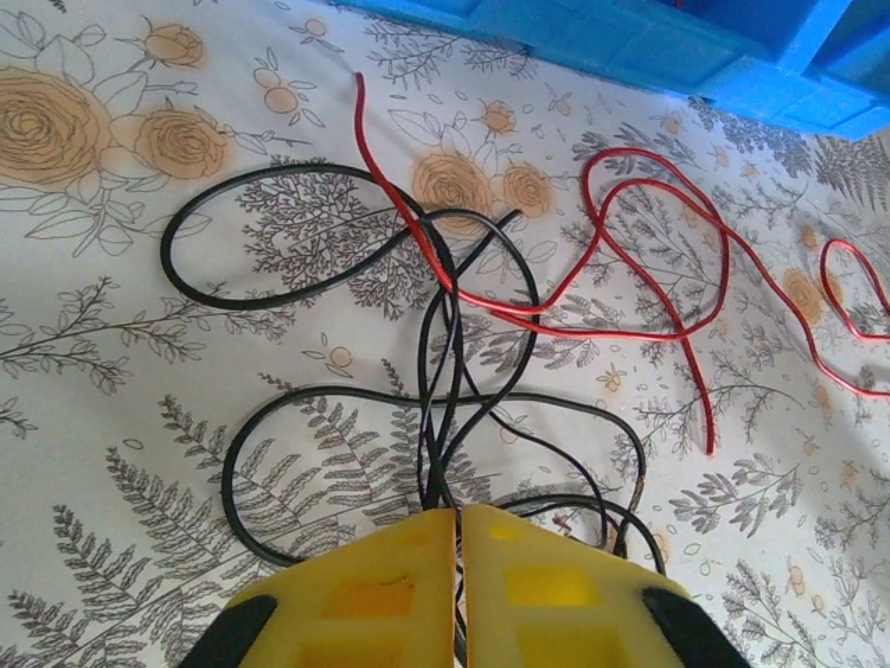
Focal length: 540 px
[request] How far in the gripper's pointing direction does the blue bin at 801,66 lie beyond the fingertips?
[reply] Moving straight along its axis, the tool tip reaches the level of the blue bin at 801,66 after 272 mm.
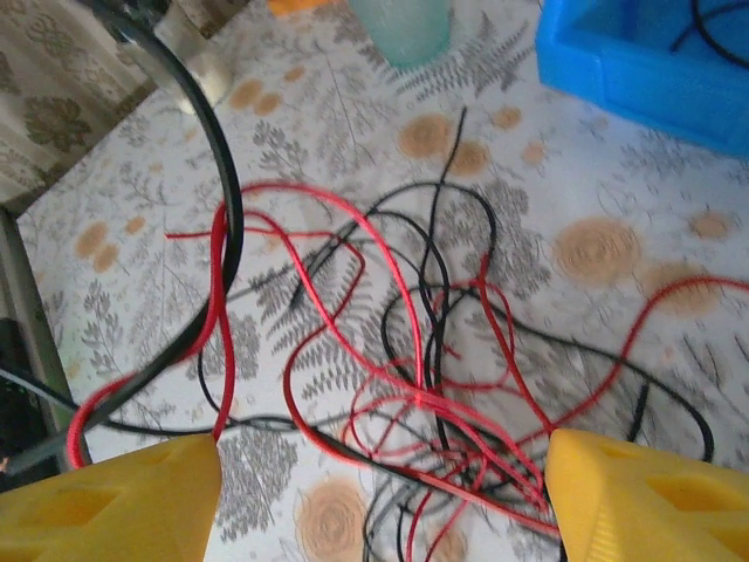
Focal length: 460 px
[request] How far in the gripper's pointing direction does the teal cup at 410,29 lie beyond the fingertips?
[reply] Moving straight along its axis, the tool tip reaches the level of the teal cup at 410,29 after 308 mm.
